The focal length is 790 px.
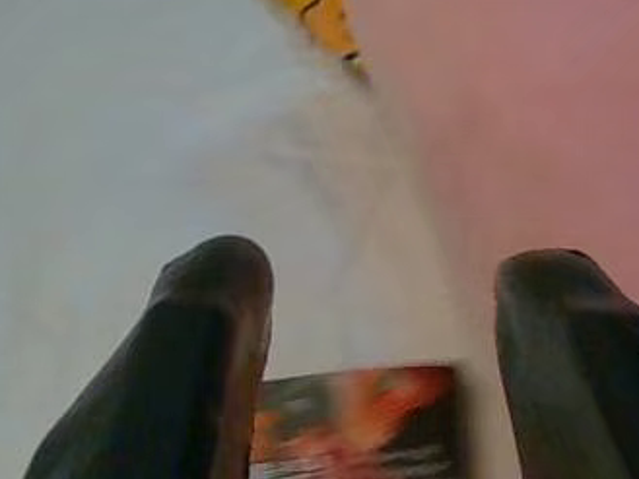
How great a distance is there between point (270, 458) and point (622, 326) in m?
0.269

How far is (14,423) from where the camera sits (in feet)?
1.353

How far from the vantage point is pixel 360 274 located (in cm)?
37.6

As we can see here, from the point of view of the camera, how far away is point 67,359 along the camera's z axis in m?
0.427

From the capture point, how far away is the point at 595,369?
0.072 m

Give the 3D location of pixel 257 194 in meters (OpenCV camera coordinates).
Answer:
(-0.035, -0.025, 0.444)

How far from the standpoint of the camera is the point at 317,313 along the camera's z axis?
37.1 cm

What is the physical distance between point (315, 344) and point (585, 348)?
291 millimetres

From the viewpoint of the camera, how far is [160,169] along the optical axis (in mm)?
502

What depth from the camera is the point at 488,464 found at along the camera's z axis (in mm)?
293

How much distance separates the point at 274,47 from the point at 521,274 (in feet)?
1.513

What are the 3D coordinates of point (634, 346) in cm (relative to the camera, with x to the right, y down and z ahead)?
(2.9, 1.0, 7.3)

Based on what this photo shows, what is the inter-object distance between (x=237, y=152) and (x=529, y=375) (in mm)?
400

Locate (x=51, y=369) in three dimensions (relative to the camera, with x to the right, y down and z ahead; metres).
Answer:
(-0.144, 0.070, 0.427)

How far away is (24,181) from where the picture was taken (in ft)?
1.867

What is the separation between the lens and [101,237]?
483mm

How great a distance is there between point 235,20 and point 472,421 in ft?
1.258

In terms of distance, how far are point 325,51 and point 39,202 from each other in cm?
22.1
